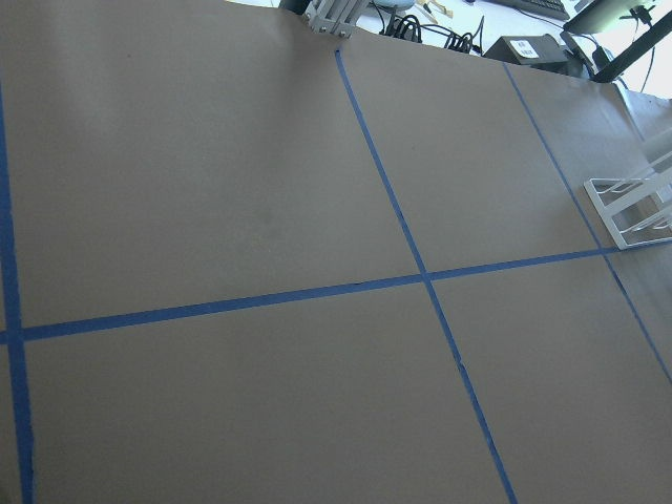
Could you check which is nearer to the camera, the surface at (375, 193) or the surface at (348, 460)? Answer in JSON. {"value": "surface at (348, 460)"}
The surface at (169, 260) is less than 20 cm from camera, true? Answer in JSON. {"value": false}
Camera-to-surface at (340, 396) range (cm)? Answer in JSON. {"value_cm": 45}
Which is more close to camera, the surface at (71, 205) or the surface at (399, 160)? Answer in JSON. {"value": "surface at (71, 205)"}
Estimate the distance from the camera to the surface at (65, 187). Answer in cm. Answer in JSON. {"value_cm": 41}
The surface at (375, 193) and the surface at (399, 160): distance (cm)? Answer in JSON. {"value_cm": 8}
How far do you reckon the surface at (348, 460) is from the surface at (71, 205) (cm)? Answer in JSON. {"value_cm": 32}
